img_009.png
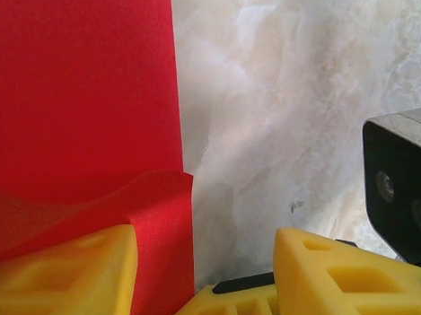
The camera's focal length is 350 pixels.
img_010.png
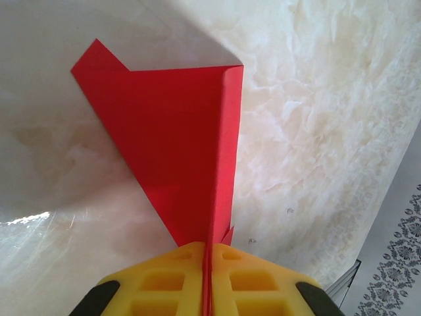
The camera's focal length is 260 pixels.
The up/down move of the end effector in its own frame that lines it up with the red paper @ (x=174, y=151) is 0.024 m up.
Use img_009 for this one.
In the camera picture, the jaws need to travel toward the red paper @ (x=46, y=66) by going up.
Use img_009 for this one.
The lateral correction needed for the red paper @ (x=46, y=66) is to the left.
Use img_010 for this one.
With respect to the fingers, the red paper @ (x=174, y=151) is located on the left.
